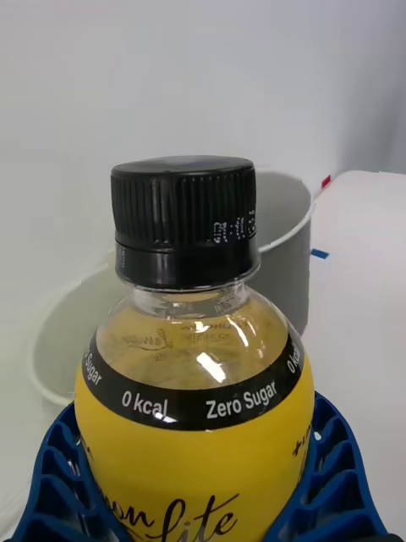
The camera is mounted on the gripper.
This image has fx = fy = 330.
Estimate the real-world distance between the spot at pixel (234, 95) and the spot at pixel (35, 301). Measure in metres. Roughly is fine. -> The spot at pixel (35, 301) lies at a distance from the spot at pixel (234, 95) of about 0.42 metres.
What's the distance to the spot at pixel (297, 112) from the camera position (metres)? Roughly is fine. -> The camera sees the spot at pixel (297, 112) at a depth of 0.64 metres.
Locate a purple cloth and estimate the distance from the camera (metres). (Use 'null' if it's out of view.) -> null
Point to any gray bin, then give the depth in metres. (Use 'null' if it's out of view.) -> (287, 254), 0.40 metres
